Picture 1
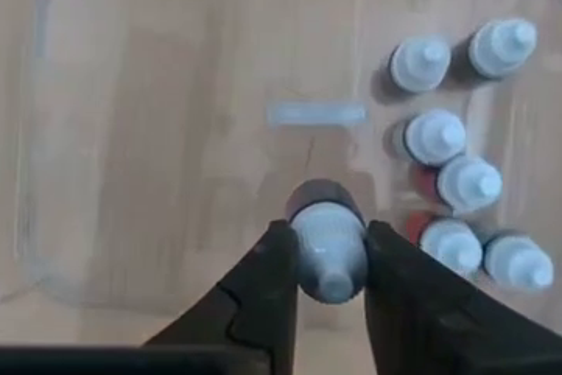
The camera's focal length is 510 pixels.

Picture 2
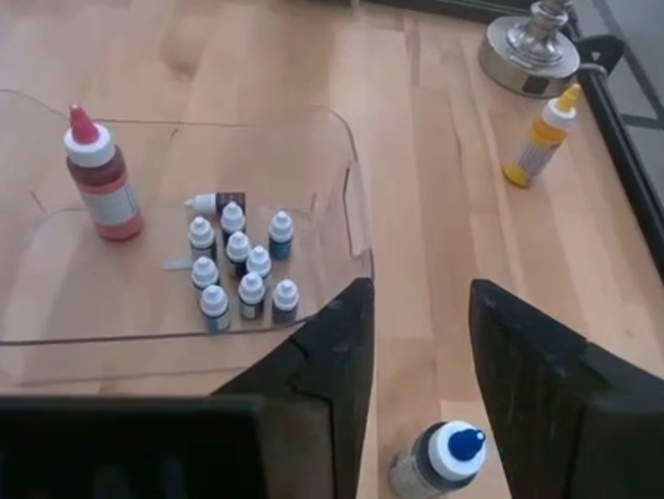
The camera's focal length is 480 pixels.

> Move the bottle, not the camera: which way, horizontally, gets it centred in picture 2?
Right
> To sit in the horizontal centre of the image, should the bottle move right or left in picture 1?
Left
